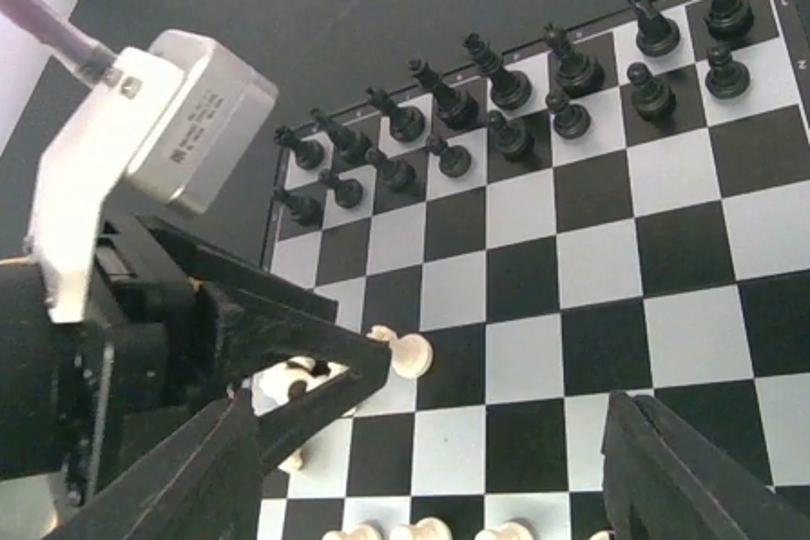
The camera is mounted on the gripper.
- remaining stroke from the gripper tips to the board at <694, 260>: 6 inches.
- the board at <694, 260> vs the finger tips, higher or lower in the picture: Higher.
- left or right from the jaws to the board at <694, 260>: Right.
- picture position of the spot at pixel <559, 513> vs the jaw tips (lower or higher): Lower.
